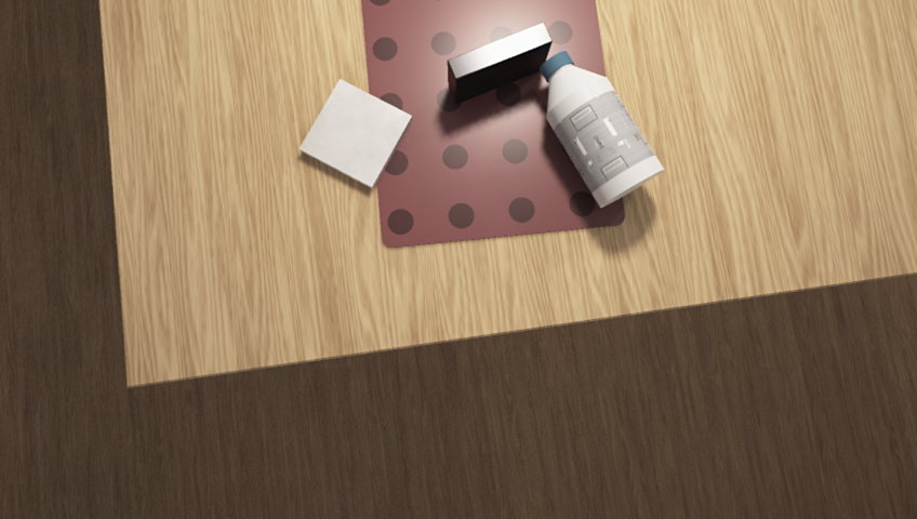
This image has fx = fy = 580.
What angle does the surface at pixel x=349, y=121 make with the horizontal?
0 degrees.
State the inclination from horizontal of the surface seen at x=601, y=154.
32 degrees.
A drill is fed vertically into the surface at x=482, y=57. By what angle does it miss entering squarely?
0 degrees.
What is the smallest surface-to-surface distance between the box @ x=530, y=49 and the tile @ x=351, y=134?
5 cm.
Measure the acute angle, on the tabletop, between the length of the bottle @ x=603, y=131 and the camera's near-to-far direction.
31 degrees.
